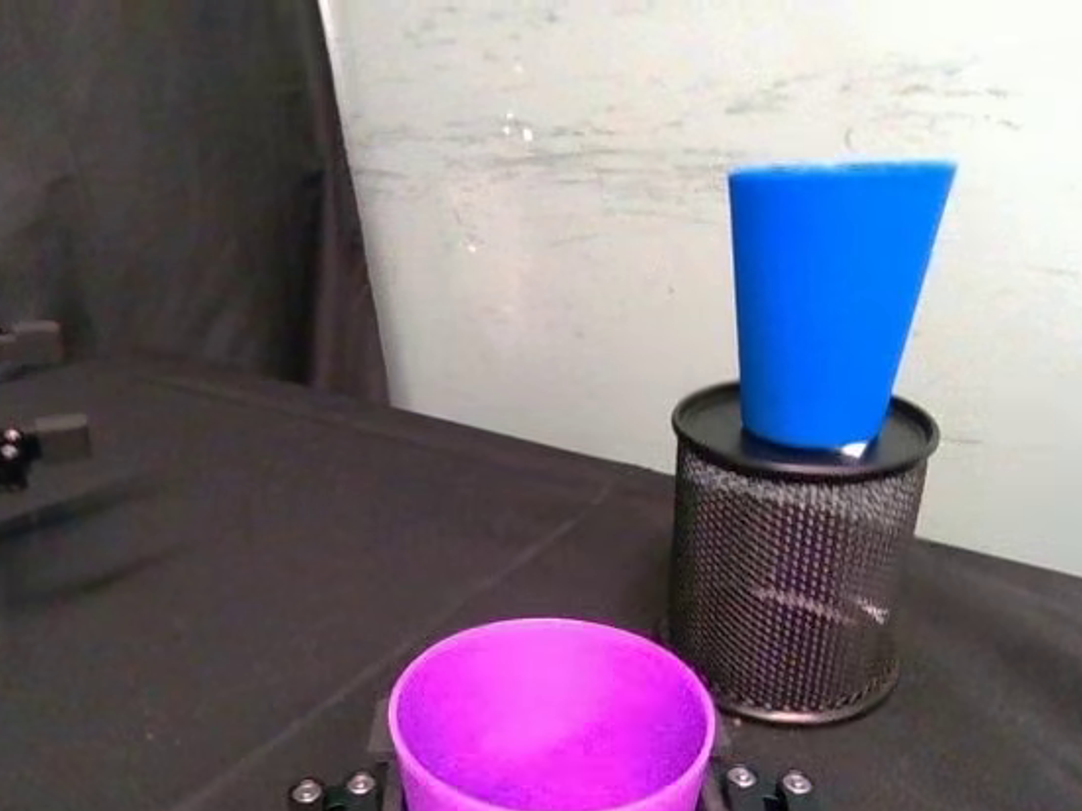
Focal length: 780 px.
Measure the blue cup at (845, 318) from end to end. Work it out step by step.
Physical size ≈ 8.4 cm
Opposite edges: (841, 166), (850, 444)
Size in the image = √((850 - 841)² + (444 - 166)²) = 278 px
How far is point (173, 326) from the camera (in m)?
0.82
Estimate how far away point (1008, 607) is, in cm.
31.1
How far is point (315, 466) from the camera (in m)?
0.50
